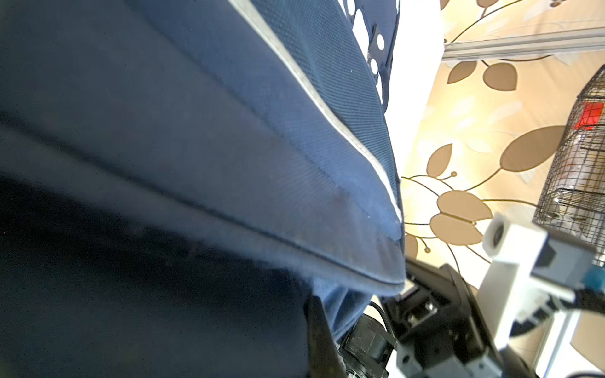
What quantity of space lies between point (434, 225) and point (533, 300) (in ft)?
1.791

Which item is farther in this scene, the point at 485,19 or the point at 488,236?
the point at 485,19

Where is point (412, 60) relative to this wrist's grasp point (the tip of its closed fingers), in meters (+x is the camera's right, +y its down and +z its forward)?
(0.258, -0.331, 0.398)

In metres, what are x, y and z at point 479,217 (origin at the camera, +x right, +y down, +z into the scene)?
(0.492, 0.074, 0.585)

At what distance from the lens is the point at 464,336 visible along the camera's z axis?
0.155 meters

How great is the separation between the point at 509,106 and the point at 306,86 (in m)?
0.794

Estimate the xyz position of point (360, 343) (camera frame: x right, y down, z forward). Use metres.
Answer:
(0.105, 0.262, 0.380)

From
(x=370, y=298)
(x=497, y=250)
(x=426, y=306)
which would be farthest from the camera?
(x=426, y=306)

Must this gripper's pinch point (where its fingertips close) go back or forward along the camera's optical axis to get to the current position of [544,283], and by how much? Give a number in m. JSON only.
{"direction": "forward", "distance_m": 0.053}

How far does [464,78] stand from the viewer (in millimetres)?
662

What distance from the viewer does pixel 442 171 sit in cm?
65.7

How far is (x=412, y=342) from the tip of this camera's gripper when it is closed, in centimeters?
13.8

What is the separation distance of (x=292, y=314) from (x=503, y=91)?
834 mm

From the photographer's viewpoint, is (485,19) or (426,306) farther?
(485,19)

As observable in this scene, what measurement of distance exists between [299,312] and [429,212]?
71.0cm

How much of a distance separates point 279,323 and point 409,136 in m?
0.664

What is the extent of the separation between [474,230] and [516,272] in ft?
1.793

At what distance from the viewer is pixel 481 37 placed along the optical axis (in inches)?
23.89

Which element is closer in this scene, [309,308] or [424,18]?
[309,308]

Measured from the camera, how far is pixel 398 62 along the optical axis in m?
0.441

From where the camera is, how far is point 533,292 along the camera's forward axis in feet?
0.502

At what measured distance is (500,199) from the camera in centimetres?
56.4

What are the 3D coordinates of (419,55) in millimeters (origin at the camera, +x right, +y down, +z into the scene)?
(287, -305, 515)

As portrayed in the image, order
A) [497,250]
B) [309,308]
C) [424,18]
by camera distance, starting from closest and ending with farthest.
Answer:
[309,308] → [497,250] → [424,18]

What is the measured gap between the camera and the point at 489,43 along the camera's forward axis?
1.995 ft

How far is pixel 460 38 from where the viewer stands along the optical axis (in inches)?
25.02

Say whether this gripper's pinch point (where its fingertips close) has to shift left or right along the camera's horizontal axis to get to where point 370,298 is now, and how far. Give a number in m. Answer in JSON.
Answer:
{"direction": "right", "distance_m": 0.036}
